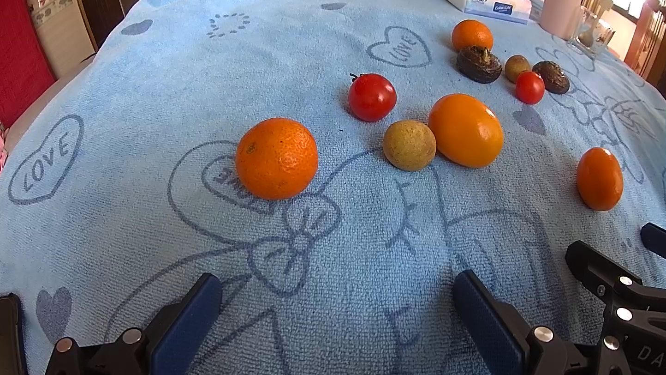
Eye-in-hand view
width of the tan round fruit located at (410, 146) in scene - 3 cm
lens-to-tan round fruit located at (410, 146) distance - 13 cm
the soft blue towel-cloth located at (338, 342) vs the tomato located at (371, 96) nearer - the soft blue towel-cloth
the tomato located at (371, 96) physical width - 3 cm
